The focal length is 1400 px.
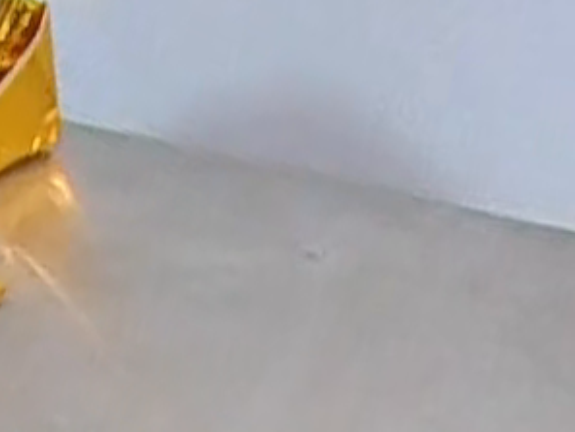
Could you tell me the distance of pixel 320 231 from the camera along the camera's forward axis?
1.984 ft

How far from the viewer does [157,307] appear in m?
0.554

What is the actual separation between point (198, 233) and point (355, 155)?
1.591 ft

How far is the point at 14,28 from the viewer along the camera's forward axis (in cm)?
62.1

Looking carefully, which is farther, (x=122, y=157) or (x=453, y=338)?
(x=122, y=157)

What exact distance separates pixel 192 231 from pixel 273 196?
0.048 metres

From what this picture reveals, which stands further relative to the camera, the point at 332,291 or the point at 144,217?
the point at 144,217

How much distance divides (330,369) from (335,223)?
0.363ft

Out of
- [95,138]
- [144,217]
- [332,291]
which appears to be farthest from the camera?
[95,138]

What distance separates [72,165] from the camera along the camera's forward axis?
0.682m

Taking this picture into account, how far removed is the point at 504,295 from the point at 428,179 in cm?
54.6

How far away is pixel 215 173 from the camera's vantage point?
0.647 m

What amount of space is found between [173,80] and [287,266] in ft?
1.726

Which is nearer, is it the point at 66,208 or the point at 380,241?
the point at 380,241

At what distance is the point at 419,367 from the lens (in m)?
0.509

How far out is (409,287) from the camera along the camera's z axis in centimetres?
55.6

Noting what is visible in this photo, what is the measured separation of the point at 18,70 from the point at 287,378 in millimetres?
213

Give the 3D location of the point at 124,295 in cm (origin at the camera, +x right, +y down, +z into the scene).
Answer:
(-6.6, 3.2, 56.8)

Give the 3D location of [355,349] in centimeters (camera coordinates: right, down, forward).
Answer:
(2.5, 5.0, 52.0)

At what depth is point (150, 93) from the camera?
1119 mm

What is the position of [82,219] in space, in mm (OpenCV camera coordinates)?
(-97, 2, 659)

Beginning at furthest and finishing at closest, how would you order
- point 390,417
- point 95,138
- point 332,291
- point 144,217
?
point 95,138 → point 144,217 → point 332,291 → point 390,417

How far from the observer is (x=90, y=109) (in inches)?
45.66
